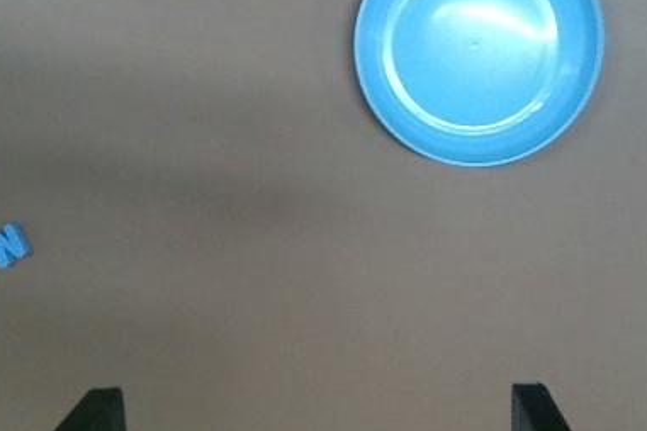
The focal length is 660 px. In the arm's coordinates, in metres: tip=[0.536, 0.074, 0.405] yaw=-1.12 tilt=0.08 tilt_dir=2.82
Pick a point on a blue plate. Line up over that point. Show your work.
Blue plate: at (479, 24)
Going straight down, the gripper lands at: (372, 143)
Gap right in the image: about 0.089 m
Gap up in the image: about 0.100 m
Image right, in the arm's axes = (cos(yaw), sin(yaw)) = (cos(-1.12), sin(-1.12)) = (0.436, -0.900)
Image up, in the arm's axes = (-sin(yaw), cos(yaw)) = (0.900, 0.436)
Move = gap right * image right + gap up * image up = 0.089 * (0.436, -0.900) + 0.100 * (0.900, 0.436) = (0.129, -0.037) m
Goal = tip + move = (0.536, 0.074) + (0.129, -0.037) = (0.665, 0.037) m
Distance to move = sqrt(0.129^2 + (-0.037)^2) = 0.134 m
Lined up before moving (within 0.02 m)? 0.134 >= 0.02, so no
